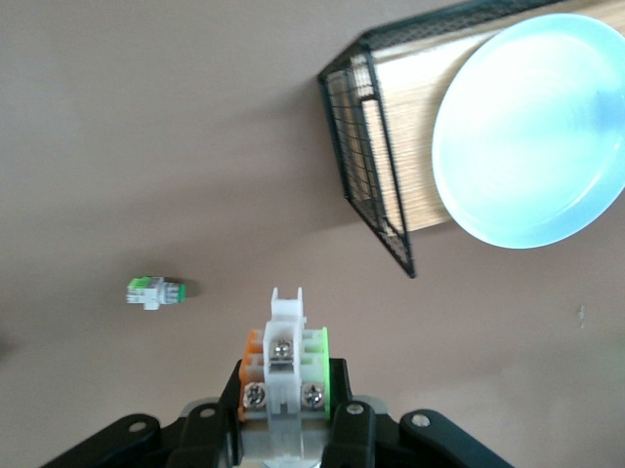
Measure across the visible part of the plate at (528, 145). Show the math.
Physical size: about 18.4 cm
Opposite edges: (528, 19), (528, 247)
Apparent size = 247 - 19 = 228 px
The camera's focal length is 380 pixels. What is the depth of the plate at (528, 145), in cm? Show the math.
Depth = focal length * physical size / apparent size = 380 * 18.4 / 228 = 30.7 cm
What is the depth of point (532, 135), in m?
0.322
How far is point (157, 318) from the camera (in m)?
0.522
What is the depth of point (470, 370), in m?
0.607
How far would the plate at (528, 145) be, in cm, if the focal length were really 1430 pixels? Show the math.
Depth = focal length * physical size / apparent size = 1430 * 18.4 / 228 = 115.4 cm
